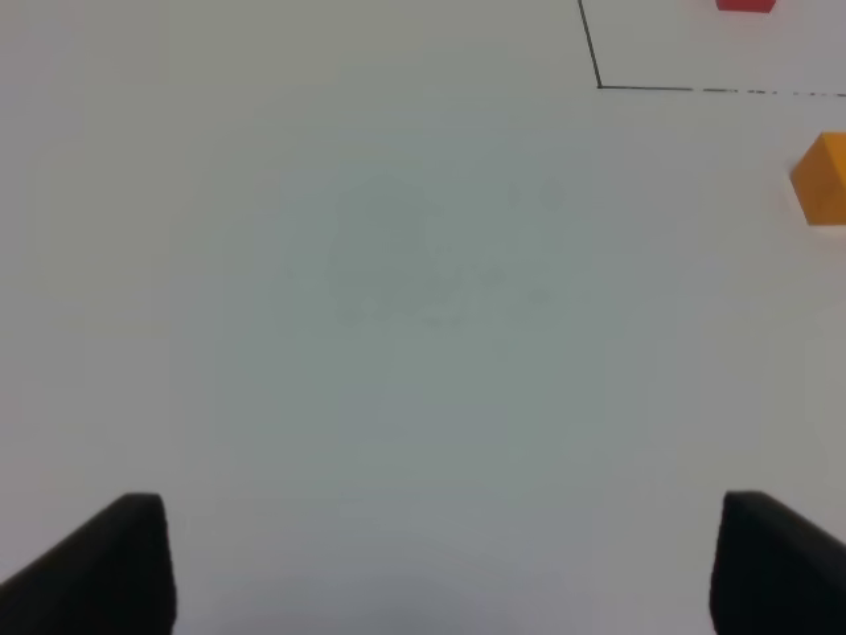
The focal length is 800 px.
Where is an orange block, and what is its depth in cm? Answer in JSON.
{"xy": [817, 177], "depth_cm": 49.1}
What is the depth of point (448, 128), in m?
0.504
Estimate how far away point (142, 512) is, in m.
0.119
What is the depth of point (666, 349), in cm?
43.5
